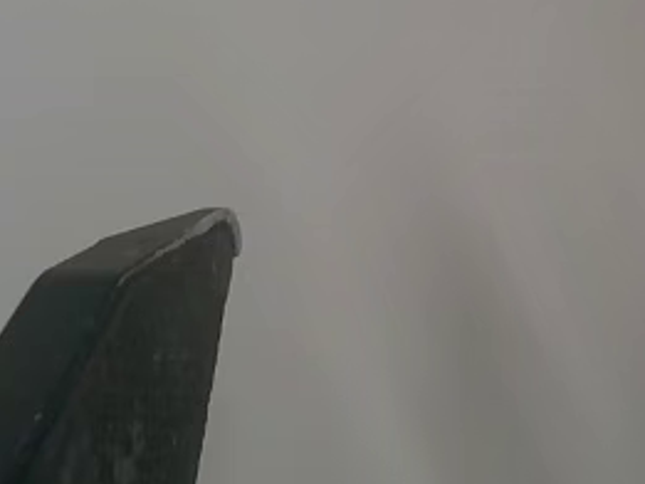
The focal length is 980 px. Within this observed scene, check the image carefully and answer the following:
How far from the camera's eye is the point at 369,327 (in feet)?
0.518

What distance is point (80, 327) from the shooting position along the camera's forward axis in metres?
0.073

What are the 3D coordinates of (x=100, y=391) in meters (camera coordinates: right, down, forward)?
(-0.015, 0.010, 0.071)

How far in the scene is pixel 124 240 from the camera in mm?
91

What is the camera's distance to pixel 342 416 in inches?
6.14

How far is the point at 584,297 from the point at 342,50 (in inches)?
2.37

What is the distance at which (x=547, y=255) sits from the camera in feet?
0.494

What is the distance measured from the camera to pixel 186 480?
0.297 feet

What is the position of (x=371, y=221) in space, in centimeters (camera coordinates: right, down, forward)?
(0.9, -0.3, 16.1)

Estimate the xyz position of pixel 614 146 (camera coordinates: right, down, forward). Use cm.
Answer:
(4.7, -1.5, 15.0)

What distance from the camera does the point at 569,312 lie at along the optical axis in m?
0.148

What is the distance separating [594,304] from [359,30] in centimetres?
6.3

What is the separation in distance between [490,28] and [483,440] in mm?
68

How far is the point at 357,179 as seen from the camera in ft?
0.537

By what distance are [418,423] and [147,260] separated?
8.1 cm

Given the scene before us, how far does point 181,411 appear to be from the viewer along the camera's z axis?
88 mm

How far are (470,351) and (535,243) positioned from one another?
0.065ft
